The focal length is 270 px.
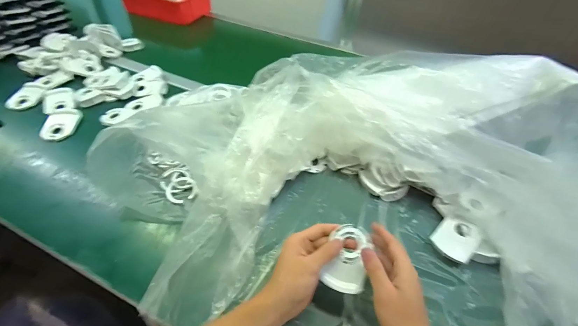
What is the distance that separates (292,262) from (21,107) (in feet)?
2.40

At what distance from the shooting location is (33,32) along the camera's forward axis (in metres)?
0.86

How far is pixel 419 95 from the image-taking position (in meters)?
0.49

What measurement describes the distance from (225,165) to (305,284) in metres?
0.22

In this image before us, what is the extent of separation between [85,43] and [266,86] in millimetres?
651

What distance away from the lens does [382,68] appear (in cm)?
53.8

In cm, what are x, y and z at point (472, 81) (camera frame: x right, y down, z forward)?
(32.0, -14.2, 47.1)

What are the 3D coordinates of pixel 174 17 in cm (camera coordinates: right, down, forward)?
(-41.8, -53.2, 98.3)

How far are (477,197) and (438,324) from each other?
0.23 metres

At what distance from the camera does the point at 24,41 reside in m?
0.84

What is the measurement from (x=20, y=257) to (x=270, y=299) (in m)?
1.37

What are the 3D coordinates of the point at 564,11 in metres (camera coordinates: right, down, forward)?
(1.592, -0.878, 1.560)

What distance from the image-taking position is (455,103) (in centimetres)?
48.1

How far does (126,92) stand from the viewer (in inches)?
26.48

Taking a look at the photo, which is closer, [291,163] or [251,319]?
[251,319]

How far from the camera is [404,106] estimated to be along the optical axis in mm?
500

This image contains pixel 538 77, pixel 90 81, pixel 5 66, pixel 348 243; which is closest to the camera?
pixel 348 243

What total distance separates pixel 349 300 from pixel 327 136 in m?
0.27

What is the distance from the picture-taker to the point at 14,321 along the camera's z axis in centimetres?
89.6

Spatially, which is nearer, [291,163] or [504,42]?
[291,163]

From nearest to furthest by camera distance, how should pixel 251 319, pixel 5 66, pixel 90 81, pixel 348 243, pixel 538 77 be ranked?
pixel 251 319 < pixel 348 243 < pixel 538 77 < pixel 90 81 < pixel 5 66

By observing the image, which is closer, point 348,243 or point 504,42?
point 348,243

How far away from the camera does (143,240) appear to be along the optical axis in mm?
425
